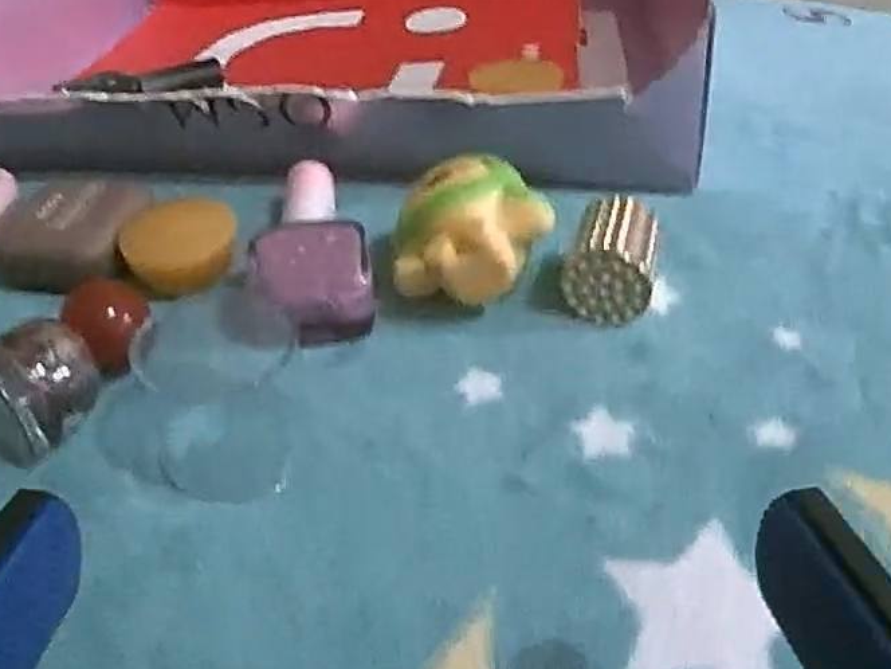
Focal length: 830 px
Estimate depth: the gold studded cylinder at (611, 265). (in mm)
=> 214 mm.
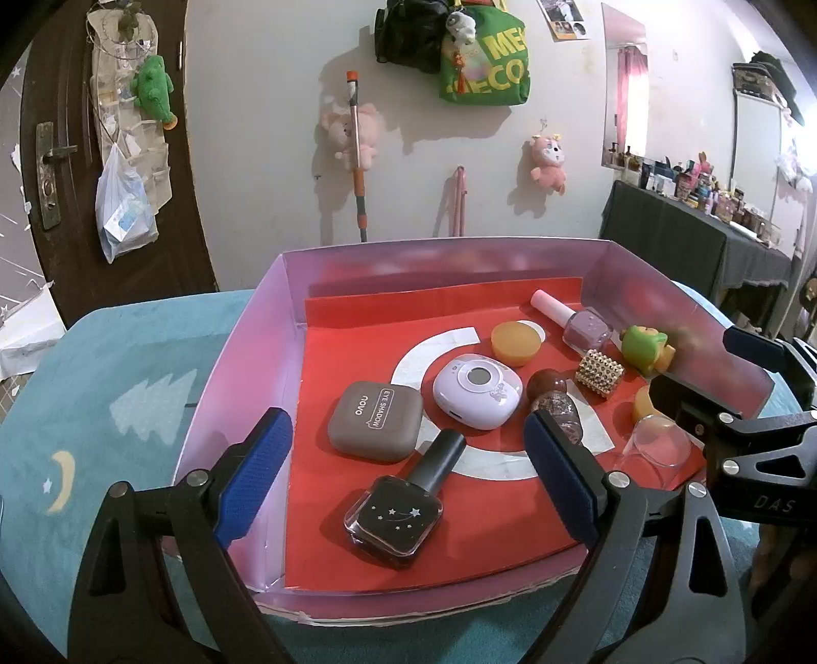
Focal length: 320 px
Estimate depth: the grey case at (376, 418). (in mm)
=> 162 mm.
